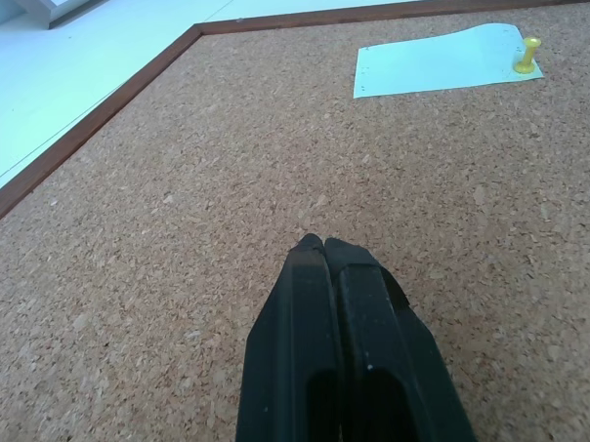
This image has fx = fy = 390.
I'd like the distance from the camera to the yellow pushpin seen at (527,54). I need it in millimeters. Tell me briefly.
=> The estimated depth of the yellow pushpin seen at (527,54) from the camera is 159 millimeters.
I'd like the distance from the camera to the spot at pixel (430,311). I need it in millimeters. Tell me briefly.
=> The estimated depth of the spot at pixel (430,311) from the camera is 98 millimeters.
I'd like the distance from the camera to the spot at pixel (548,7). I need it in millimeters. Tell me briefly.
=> The estimated depth of the spot at pixel (548,7) from the camera is 195 millimeters.
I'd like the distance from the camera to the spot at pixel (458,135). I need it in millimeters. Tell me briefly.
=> The estimated depth of the spot at pixel (458,135) from the camera is 142 millimeters.
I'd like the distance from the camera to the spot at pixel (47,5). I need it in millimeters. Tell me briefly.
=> The estimated depth of the spot at pixel (47,5) from the camera is 439 millimeters.
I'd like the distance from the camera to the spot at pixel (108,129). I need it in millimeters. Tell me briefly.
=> The estimated depth of the spot at pixel (108,129) from the camera is 208 millimeters.
